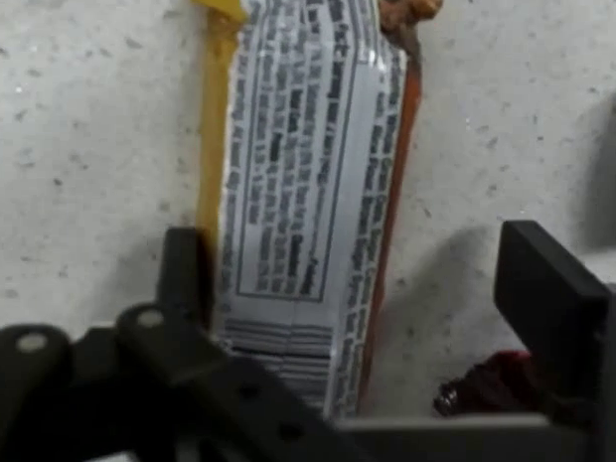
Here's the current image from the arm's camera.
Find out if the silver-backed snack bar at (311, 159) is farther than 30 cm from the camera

No

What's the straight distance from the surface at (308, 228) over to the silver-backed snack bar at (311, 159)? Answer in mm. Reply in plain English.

Between the surface at (308, 228) and the silver-backed snack bar at (311, 159), the distance is 14 mm.

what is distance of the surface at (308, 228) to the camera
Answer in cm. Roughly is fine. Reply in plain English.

From where the picture was taken, the surface at (308, 228) is about 15 cm away.

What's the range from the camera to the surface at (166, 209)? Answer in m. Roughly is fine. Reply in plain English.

The surface at (166, 209) lies at roughly 0.17 m from the camera.

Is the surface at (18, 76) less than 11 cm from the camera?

No

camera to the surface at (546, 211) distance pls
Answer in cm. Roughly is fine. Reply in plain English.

The estimated depth of the surface at (546, 211) from the camera is 18 cm.

